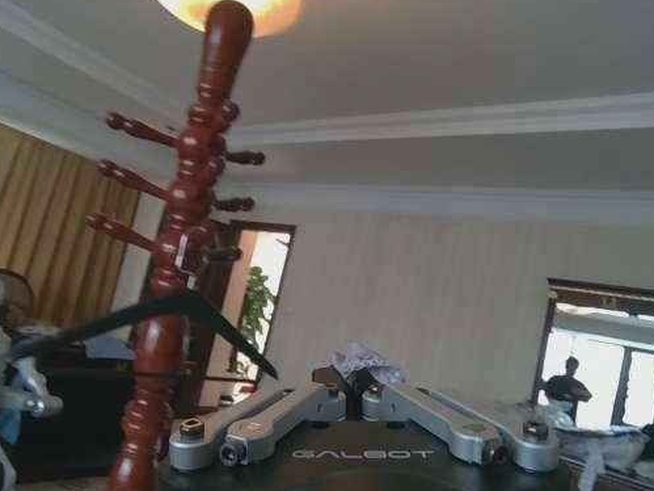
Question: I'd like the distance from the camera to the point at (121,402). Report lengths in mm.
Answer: 3409

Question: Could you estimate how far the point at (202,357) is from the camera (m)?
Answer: 5.317

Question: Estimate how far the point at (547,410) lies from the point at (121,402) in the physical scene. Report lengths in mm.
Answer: 2758

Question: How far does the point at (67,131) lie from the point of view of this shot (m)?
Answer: 4.059

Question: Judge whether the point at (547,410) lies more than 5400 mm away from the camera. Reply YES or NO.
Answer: NO

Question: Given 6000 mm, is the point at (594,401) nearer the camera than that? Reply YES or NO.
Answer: YES

